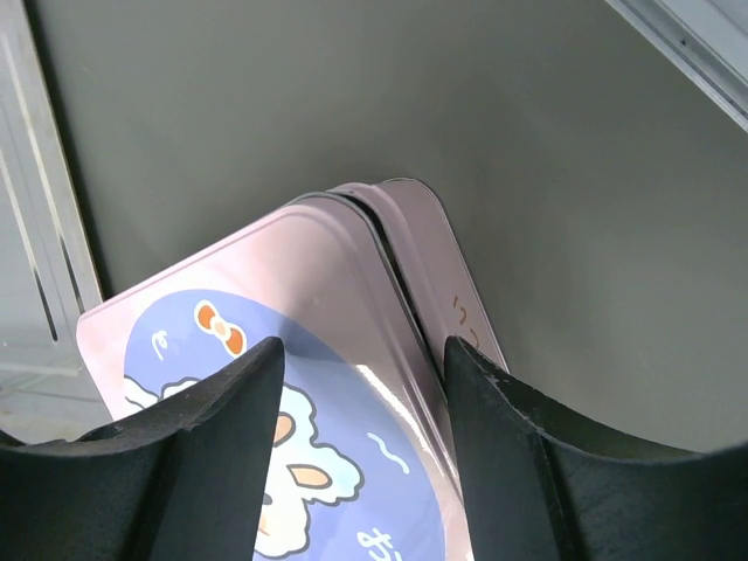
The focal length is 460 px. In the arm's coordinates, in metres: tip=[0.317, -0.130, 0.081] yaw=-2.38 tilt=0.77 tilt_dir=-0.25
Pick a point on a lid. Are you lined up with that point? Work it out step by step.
Lid: at (362, 487)
Spot straight below the gripper: (362, 346)
Gap right in the image ≈ -0.002 m
Gap up in the image ≈ -0.056 m
Image right, in the arm's axes = (cos(yaw), sin(yaw)) = (cos(-2.38), sin(-2.38)) = (-0.724, -0.690)
Image up, in the arm's axes = (-sin(yaw), cos(yaw)) = (0.690, -0.724)
Move = gap right × image right + gap up × image up = -0.002 × (-0.724, -0.690) + (-0.056) × (0.690, -0.724) = (-0.037, 0.042) m
Goal = tip + move = (0.317, -0.130) + (-0.037, 0.042) = (0.280, -0.088) m
Distance to move = √((-0.037)² + 0.042²) = 0.056 m
Lined up (within 0.02 m)? 0.056 ≥ 0.02, so no
